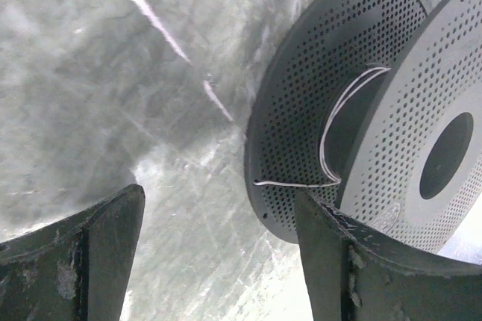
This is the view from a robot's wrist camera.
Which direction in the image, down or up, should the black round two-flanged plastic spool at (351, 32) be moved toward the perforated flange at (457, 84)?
down
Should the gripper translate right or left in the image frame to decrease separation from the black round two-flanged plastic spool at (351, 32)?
right
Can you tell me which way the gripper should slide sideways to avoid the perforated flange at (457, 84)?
left
